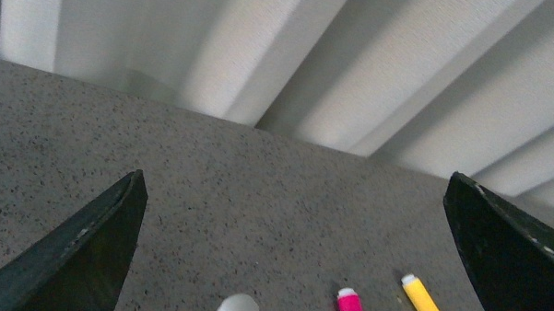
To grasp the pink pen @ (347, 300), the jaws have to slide right.
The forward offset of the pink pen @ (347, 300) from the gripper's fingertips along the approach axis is 9 cm.
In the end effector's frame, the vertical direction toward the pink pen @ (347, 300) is down.
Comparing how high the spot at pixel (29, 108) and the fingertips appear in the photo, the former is higher.
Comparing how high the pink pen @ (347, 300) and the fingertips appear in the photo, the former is lower.
